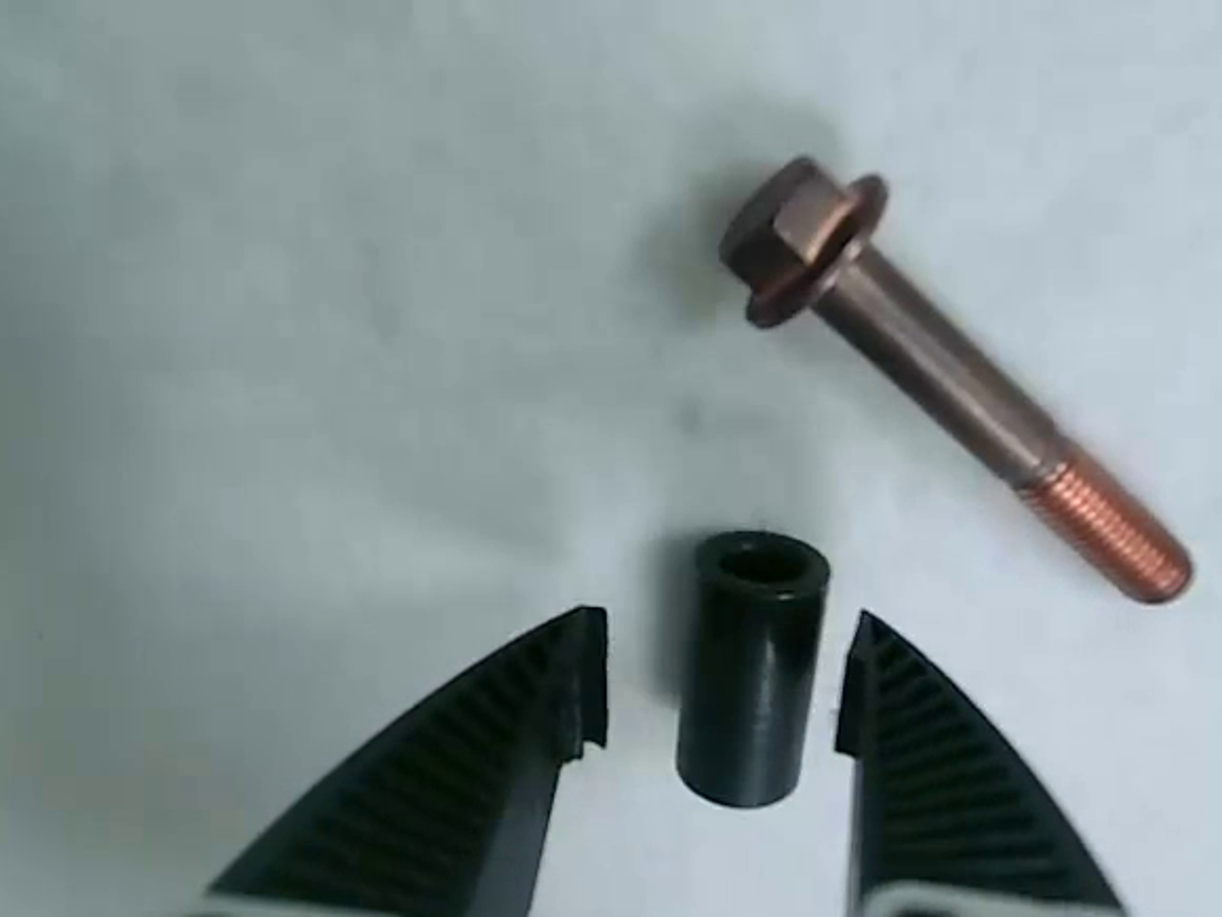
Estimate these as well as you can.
Prompt: How long is the black cylindrical sleeve physically?
Response: about 38 mm

Prompt: Where along the depth axis is the copper hex bolt, counting from the camera?
Response: about 111 mm

Prompt: what's the real distance the copper hex bolt at (x=947, y=401) to the black cylindrical sleeve at (x=749, y=665)
Response: about 41 mm

Prompt: How wide does the hand have to open to take the black cylindrical sleeve?
Response: about 17 mm

Prompt: Give me the depth of the black cylindrical sleeve.
Response: about 121 mm

